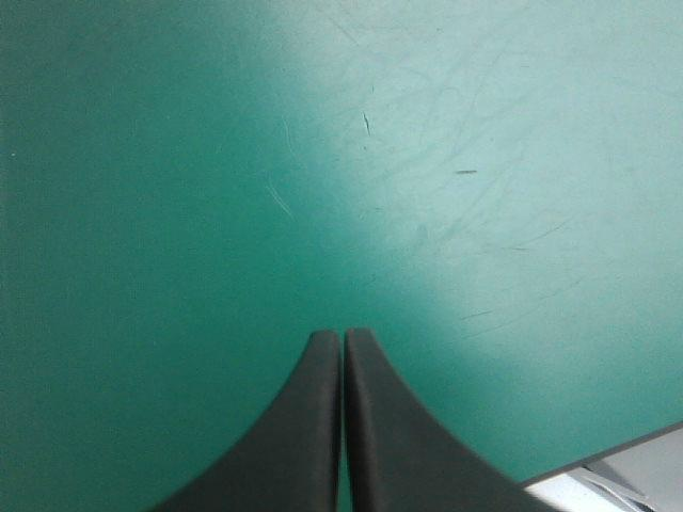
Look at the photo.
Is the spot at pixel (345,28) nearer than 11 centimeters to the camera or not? Nope
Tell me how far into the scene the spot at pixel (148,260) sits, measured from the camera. 25 centimeters
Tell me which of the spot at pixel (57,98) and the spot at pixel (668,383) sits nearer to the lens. The spot at pixel (668,383)
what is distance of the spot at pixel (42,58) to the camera 26 centimeters
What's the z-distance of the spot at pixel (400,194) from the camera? 23 centimeters
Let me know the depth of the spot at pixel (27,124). 26 centimeters
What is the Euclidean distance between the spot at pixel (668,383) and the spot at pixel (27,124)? 31 centimeters
